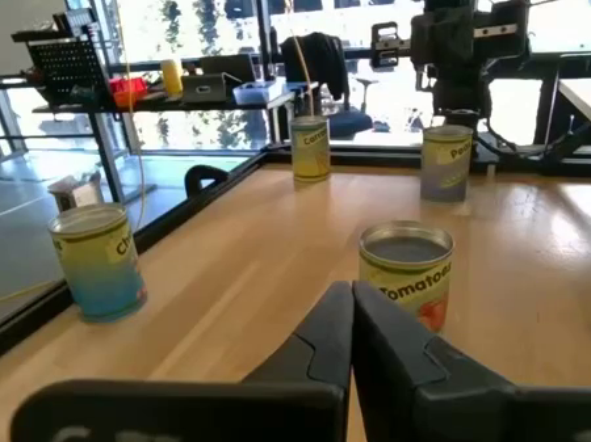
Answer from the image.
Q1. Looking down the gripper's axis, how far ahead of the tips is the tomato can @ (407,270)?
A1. About 15.9 cm

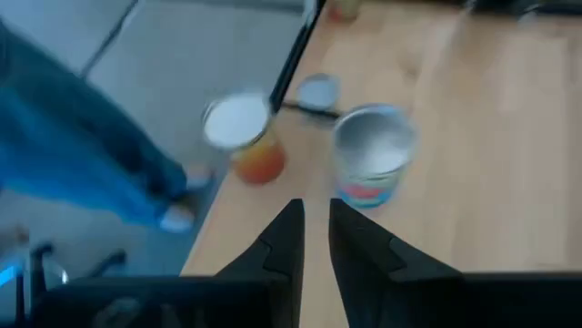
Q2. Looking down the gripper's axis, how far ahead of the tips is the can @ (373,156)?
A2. About 13.9 cm

